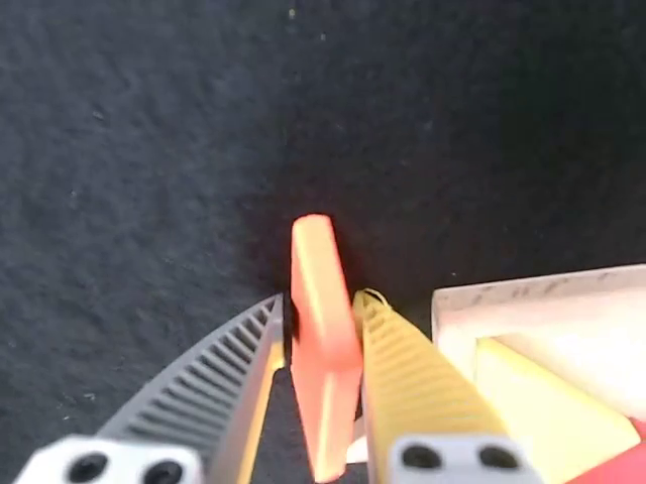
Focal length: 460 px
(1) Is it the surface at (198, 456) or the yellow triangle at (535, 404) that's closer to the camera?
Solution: The surface at (198, 456).
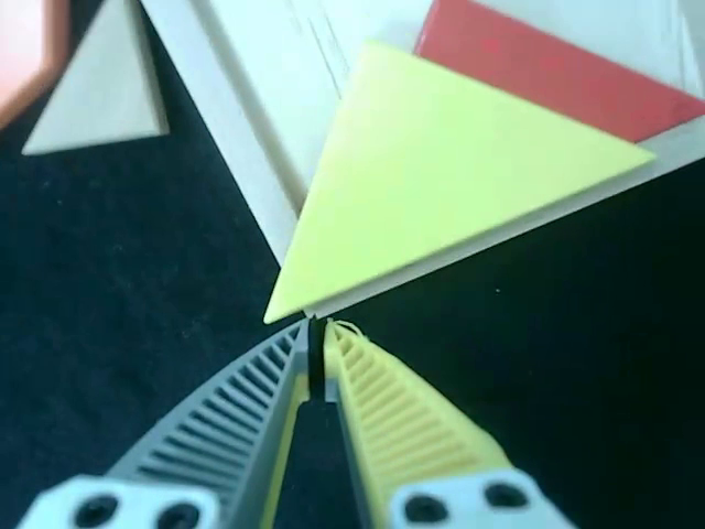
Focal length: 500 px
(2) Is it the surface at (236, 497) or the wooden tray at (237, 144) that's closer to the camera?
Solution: The surface at (236, 497).
